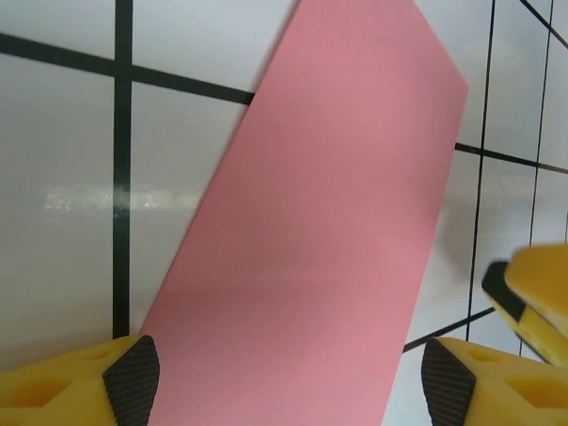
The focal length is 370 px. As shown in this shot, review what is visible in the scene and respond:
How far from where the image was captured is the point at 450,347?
0.08m

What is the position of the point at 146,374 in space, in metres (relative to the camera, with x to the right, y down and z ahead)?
(-0.033, 0.039, 0.088)

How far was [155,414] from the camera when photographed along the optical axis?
99 mm

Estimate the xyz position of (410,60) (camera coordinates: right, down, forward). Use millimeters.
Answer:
(55, -66, 162)

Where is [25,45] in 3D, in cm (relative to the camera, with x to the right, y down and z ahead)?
(-5.2, -3.4, 7.5)

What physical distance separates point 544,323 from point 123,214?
0.556ft

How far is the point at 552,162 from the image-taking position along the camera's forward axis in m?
0.30

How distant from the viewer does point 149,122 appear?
0.303 ft

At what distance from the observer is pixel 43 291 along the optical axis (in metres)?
0.08

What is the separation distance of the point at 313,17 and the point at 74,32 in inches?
2.96

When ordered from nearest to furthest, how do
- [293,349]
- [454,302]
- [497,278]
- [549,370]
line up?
[549,370]
[293,349]
[497,278]
[454,302]

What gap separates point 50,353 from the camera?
0.08 m

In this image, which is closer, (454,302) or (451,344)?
(451,344)

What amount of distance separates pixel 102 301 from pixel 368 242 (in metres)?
0.10

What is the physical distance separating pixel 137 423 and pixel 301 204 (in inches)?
3.06

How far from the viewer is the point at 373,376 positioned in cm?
16.2

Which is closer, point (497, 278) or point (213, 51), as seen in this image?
point (213, 51)

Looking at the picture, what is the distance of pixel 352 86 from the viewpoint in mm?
139

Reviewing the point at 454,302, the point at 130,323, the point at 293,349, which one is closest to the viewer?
the point at 130,323

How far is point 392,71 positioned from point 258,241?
9.3 centimetres

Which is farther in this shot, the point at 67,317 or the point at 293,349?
the point at 293,349

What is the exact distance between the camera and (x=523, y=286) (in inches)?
4.75

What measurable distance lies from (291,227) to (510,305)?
4.37 inches
